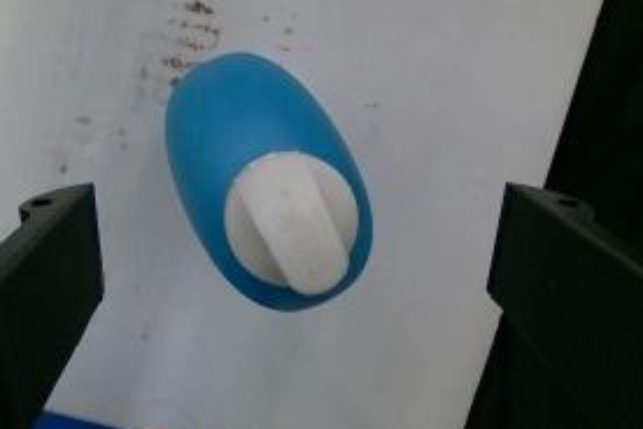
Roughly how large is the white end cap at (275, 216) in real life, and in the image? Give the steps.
Real size ≈ 3.3 cm
Endpoints: (226, 204), (355, 237)
Size in the image = sqrt((355 - 226)^2 + (237 - 204)^2) = 133 px
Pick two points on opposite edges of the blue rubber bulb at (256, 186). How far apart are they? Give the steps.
Real size ≈ 5.0 cm
Endpoints: (189, 220), (344, 143)
Size in the image = sqrt((344 - 189)^2 + (220 - 143)^2) = 173 px
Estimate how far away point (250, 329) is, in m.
0.321
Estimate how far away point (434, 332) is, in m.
0.328
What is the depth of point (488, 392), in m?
0.344
